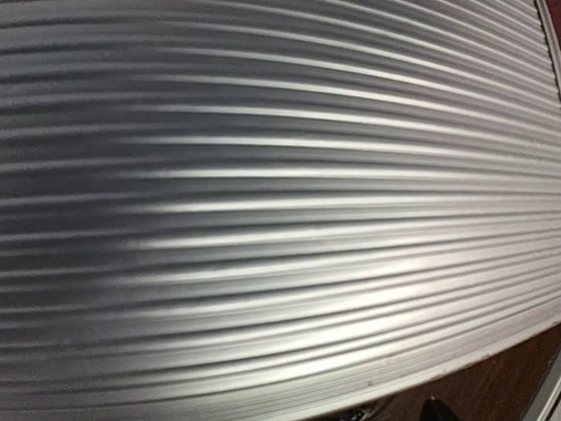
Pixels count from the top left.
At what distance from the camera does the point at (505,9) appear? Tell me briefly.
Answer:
8.3 centimetres from the camera.
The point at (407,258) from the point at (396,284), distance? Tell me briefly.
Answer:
Roughly 0.5 centimetres.
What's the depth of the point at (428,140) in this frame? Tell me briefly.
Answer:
Close to 6.7 centimetres.
